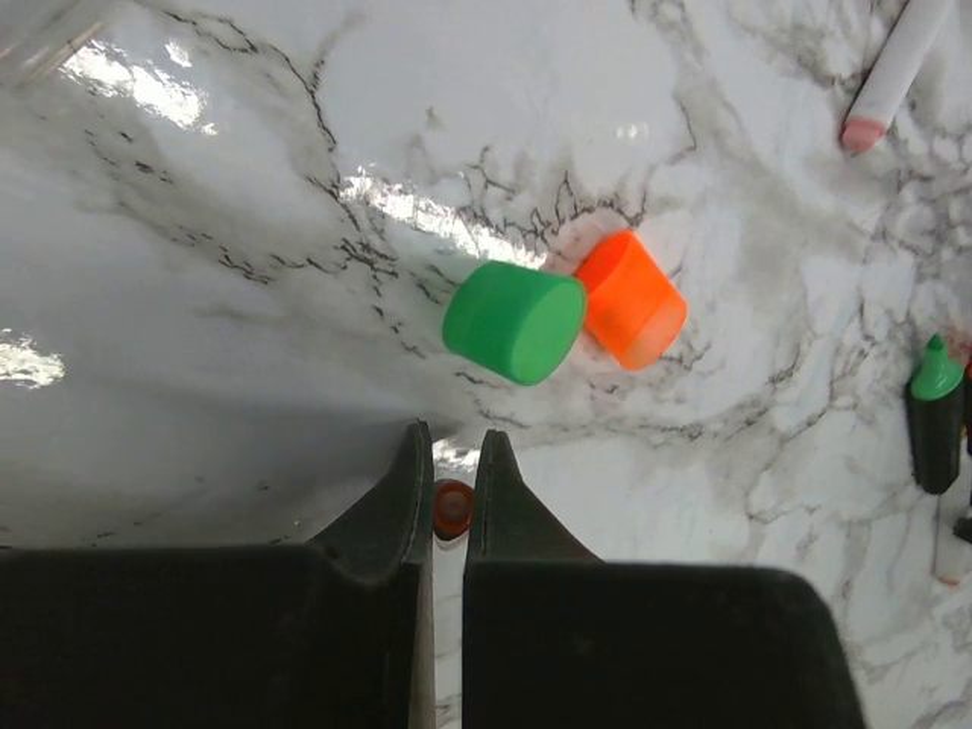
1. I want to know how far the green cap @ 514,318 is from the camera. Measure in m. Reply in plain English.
The camera sees the green cap @ 514,318 at a depth of 0.125 m.
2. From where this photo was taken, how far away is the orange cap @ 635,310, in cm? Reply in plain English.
The depth of the orange cap @ 635,310 is 15.9 cm.
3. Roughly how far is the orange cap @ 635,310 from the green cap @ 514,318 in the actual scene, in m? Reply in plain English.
The Euclidean distance from the orange cap @ 635,310 to the green cap @ 514,318 measures 0.048 m.
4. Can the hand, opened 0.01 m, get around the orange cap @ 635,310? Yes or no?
no
